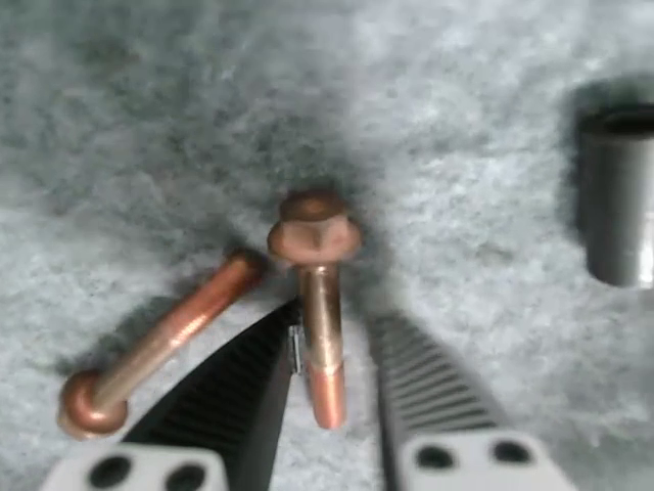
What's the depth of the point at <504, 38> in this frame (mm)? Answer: I'd estimate 85 mm.
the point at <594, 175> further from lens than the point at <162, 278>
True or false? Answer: False.
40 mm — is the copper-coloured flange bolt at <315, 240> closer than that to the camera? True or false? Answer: False.
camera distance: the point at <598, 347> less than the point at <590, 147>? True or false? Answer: False.
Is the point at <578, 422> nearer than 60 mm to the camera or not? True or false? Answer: False.
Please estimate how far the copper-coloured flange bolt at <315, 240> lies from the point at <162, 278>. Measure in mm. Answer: Just about 47 mm.
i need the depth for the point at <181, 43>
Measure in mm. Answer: 88 mm, roughly.
